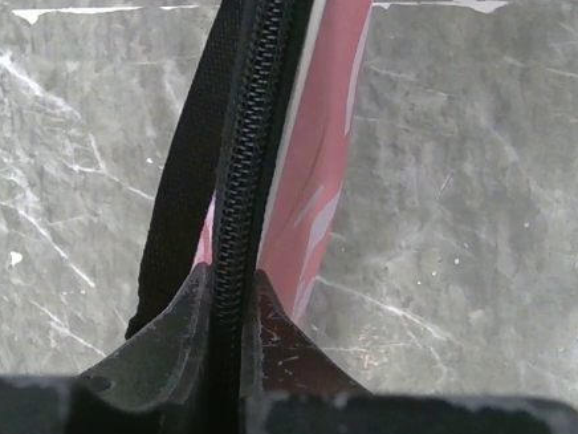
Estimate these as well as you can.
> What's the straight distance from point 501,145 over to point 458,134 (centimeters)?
2.5 cm
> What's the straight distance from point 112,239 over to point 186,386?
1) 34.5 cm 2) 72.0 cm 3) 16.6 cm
1)
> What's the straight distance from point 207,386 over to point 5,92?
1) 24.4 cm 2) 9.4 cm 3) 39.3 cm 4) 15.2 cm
3)
